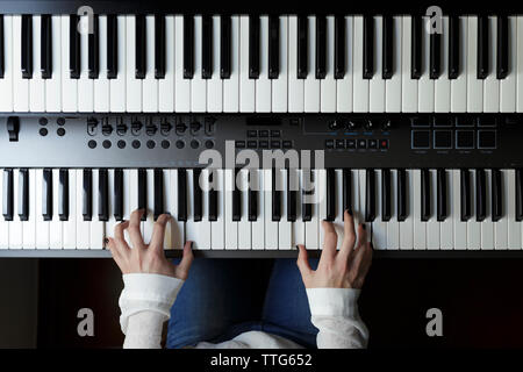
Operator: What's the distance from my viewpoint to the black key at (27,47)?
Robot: 92.6 centimetres
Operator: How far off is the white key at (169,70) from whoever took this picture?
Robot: 93.0 centimetres
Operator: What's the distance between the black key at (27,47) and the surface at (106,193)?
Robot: 24.0 centimetres
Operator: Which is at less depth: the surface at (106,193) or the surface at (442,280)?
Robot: The surface at (106,193)
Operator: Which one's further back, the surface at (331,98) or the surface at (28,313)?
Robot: The surface at (28,313)
